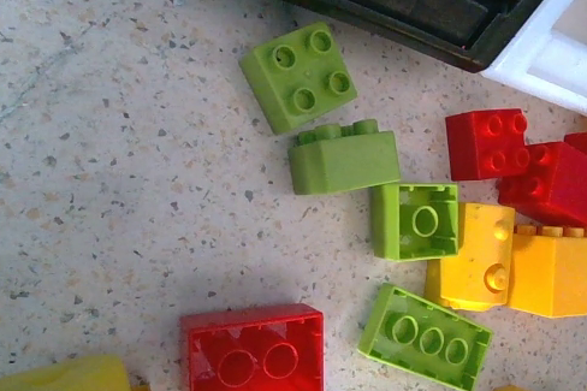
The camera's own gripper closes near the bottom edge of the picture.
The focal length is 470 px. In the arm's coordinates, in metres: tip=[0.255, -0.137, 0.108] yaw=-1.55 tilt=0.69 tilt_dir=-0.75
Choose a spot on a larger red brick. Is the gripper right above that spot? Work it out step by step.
Larger red brick: pixel (252, 362)
Spot straight below the gripper: (236, 304)
Gap right in the picture ≈ 0.003 m
Gap up in the picture ≈ -0.019 m
Picture right, in the arm's axes = (cos(yaw), sin(yaw)) = (cos(-1.55), sin(-1.55)) = (0.021, -1.000)
Picture up, in the arm's axes = (-sin(yaw), cos(yaw)) = (1.000, 0.021)
Move = gap right × picture right + gap up × picture up = 0.003 × (0.021, -1.000) + (-0.019) × (1.000, 0.021) = (-0.019, -0.003) m
Target = tip + move = (0.255, -0.137) + (-0.019, -0.003) = (0.236, -0.140) m
Distance to move = √((-0.019)² + (-0.003)²) = 0.019 m
Lined up (within 0.02 m)? 0.019 < 0.02, so yes
